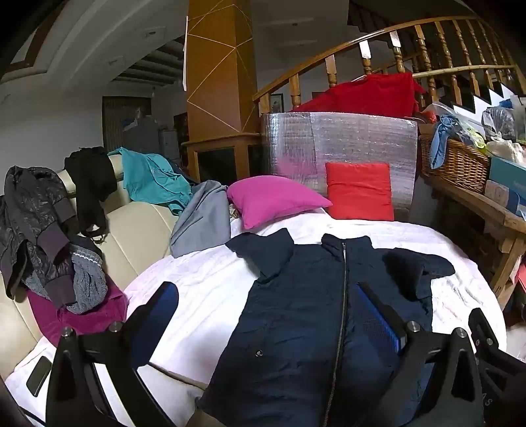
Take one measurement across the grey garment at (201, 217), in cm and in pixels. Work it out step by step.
True span ≈ 23.4 cm
Edges: (177, 220), (229, 215)
Apparent span = √((229 - 177)² + (220 - 215)²) = 52 px
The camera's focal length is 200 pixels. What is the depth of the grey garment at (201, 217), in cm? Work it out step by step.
Depth = focal length · true span / apparent span = 200 · 23.4 / 52 = 90.0 cm
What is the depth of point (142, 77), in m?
2.859
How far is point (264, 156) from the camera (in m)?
1.297
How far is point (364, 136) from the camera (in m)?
1.036
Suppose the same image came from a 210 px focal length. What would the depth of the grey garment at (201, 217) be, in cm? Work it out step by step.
Depth = focal length · true span / apparent span = 210 · 23.4 / 52 = 94.5 cm
